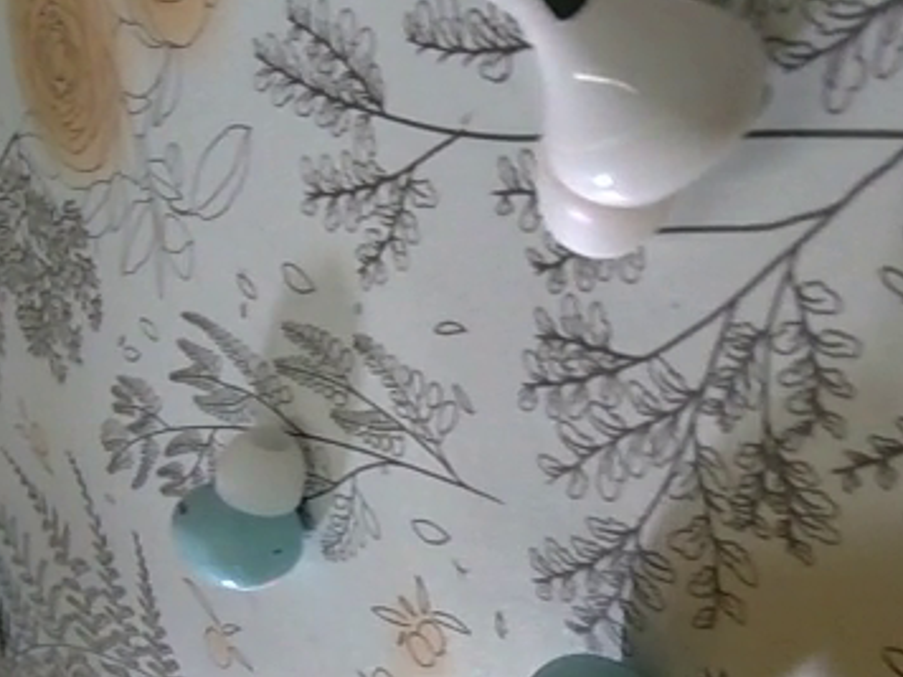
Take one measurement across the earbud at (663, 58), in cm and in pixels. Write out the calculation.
Physical size ≈ 1.6 cm
Edges: (544, 96), (752, 31)
Size in the image = sqrt((752 - 544)^2 + (96 - 31)^2) = 218 px
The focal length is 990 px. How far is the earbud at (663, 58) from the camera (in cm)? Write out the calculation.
Distance from the camera = focal length * physical size / size in the image = 990 * 1.6 / 218 = 7.3 cm
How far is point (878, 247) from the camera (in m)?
0.074
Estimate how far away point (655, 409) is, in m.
0.093
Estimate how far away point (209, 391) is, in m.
0.154
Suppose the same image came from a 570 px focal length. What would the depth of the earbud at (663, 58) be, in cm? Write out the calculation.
Distance from the camera = focal length * physical size / size in the image = 570 * 1.6 / 218 = 4.2 cm
